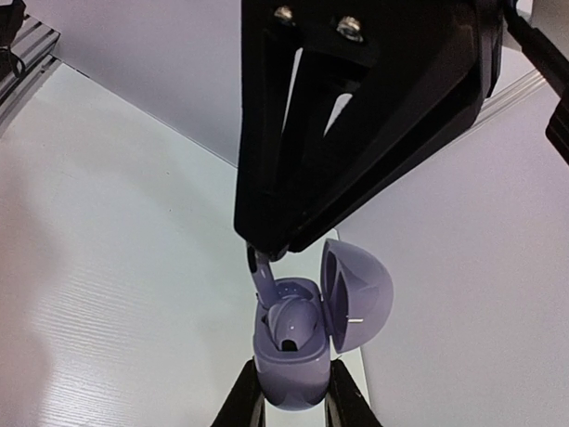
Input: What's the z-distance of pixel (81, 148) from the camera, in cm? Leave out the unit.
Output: 35.1
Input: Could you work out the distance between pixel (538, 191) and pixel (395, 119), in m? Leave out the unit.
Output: 0.608
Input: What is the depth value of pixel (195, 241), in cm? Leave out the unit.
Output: 43.4
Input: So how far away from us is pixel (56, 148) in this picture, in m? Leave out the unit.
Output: 0.320
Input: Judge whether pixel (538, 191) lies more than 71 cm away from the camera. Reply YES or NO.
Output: NO
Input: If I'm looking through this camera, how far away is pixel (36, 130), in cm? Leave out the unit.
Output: 30.4
